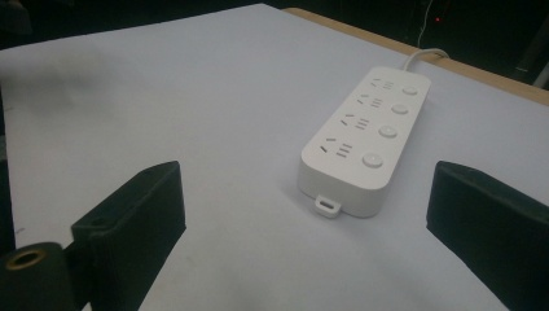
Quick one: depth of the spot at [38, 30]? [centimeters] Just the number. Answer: 46.0
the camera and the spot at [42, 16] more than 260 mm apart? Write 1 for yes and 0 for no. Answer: 1
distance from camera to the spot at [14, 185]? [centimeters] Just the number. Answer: 22.3
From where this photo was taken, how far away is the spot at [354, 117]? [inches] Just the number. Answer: 9.9
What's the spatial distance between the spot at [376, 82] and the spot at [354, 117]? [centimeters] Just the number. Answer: 7.8
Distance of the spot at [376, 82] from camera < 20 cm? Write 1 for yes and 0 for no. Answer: 0
